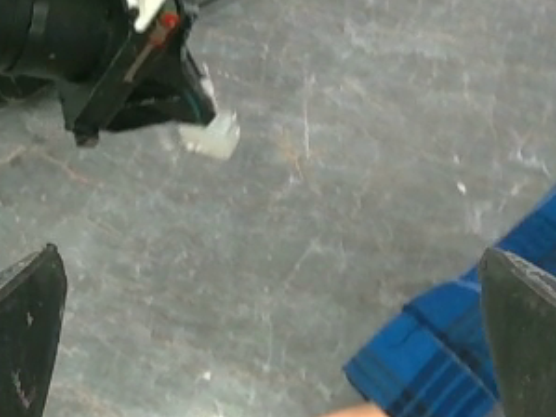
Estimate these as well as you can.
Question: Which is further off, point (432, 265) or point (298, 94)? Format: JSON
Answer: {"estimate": "point (298, 94)"}

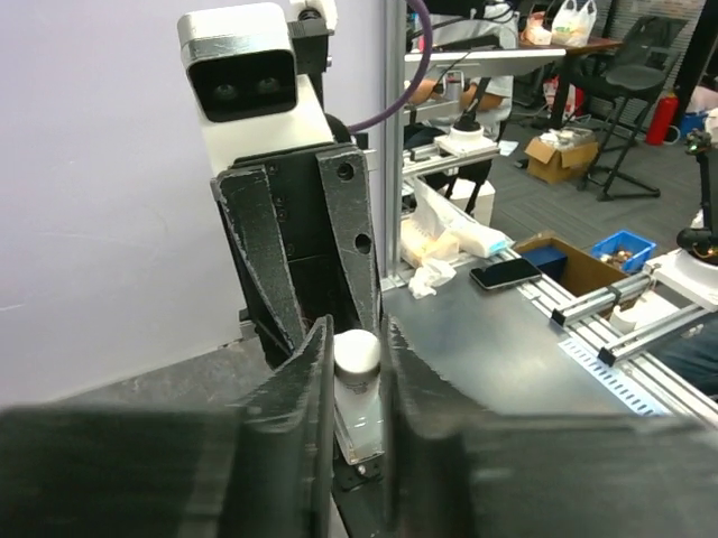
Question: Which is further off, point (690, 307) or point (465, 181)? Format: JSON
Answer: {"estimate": "point (465, 181)"}

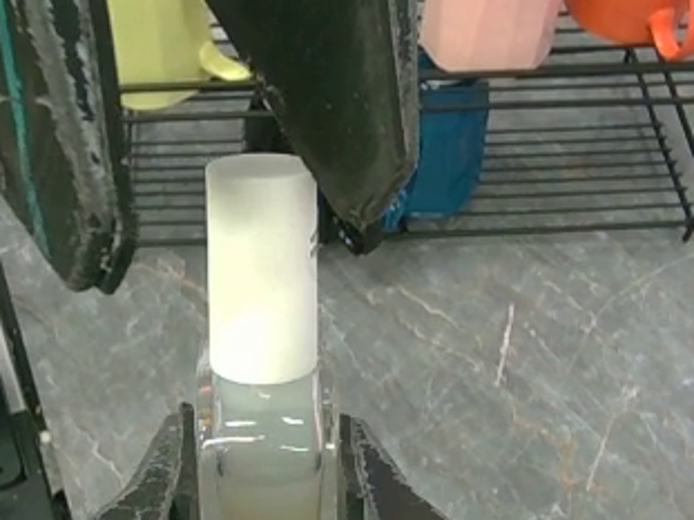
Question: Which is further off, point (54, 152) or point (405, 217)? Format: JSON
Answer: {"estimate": "point (405, 217)"}

